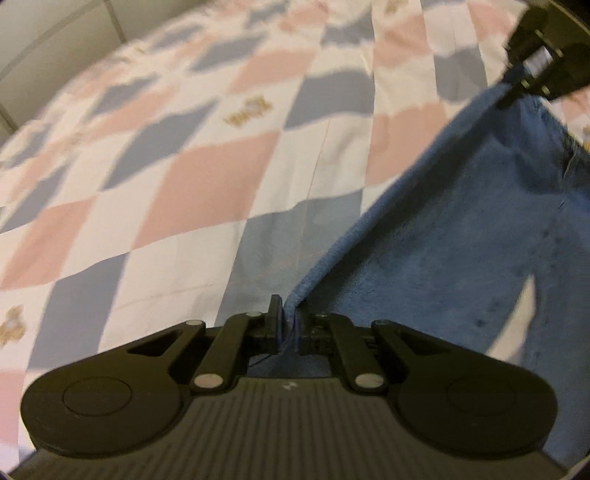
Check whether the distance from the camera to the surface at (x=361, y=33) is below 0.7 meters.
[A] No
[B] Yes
[B]
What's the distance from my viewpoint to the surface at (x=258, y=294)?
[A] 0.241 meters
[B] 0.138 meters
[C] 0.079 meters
[A]
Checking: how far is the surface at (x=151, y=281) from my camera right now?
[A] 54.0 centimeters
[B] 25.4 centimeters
[B]
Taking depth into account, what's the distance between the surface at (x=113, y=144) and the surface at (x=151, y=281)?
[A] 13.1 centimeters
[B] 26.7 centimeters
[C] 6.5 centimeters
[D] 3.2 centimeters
[B]
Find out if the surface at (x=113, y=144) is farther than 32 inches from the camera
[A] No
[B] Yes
[A]
